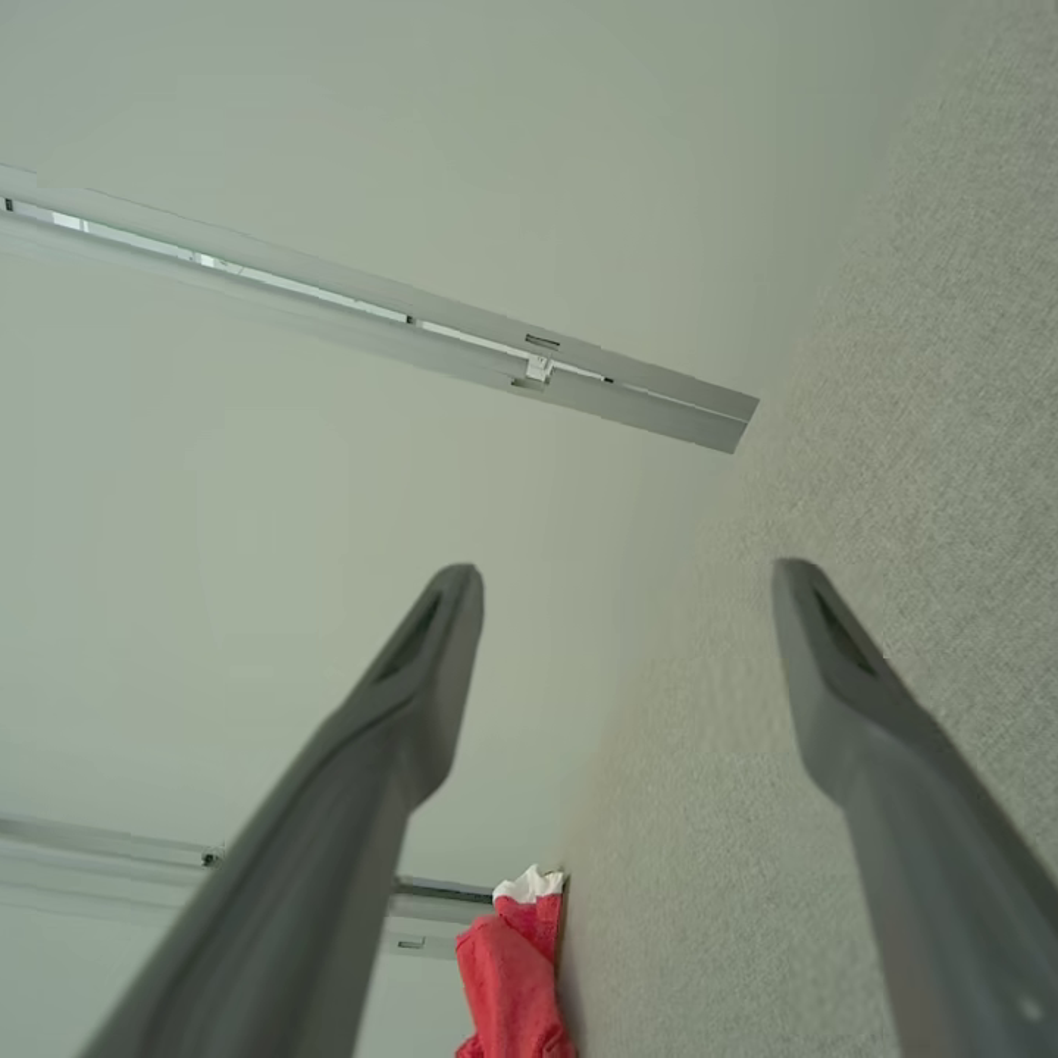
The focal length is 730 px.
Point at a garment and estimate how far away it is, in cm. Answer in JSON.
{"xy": [515, 970], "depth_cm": 49.6}
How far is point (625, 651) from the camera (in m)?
1.007
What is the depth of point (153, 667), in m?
1.010
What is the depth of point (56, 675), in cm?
101.5
